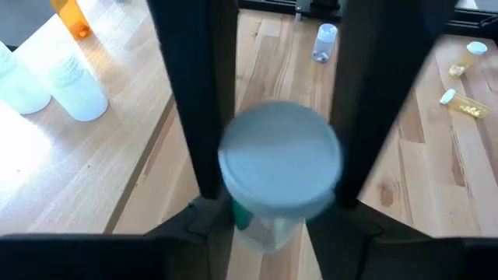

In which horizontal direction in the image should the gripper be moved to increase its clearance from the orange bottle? right
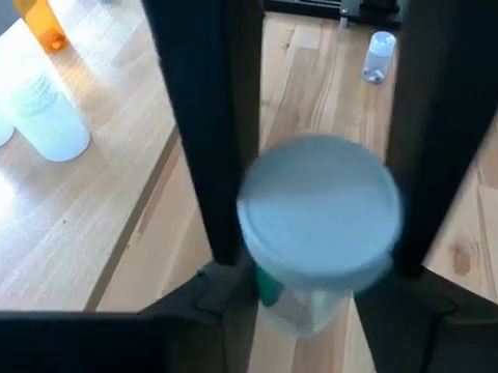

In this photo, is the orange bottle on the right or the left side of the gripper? left
